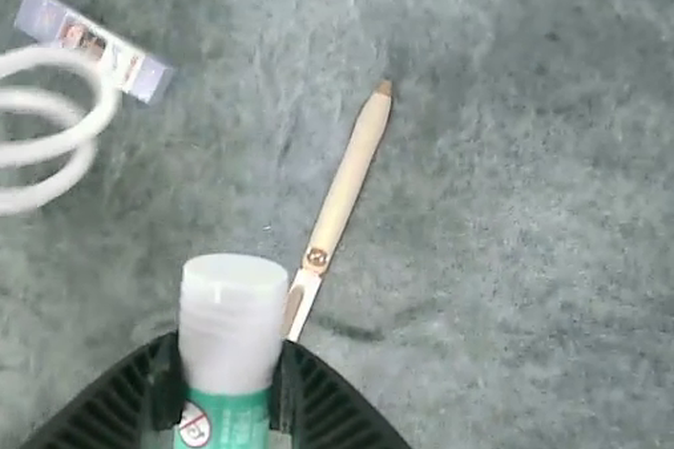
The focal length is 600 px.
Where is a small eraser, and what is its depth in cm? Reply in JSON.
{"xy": [138, 73], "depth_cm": 22.9}
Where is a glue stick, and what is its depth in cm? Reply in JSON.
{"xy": [233, 294], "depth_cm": 11.4}
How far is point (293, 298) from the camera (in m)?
0.252
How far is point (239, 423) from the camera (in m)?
0.121
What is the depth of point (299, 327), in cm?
25.4
